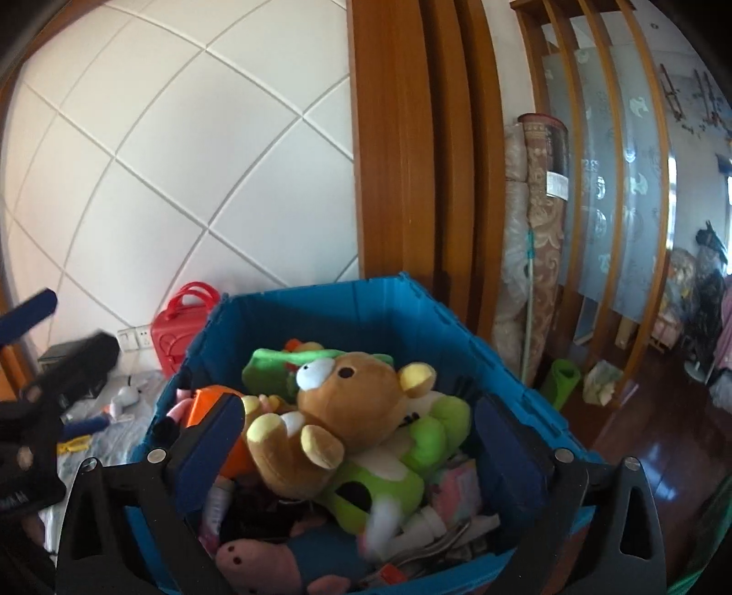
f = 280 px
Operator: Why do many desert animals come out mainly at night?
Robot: They come out at night to avoid the heat of the day and lose less water.
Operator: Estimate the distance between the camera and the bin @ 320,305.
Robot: Along the camera's viewing axis, the bin @ 320,305 is 60.5 cm out.
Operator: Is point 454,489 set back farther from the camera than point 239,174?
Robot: Nope
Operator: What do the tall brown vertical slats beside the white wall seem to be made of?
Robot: Wood
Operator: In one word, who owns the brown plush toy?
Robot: Unknown
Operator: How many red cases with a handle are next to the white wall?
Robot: Just one
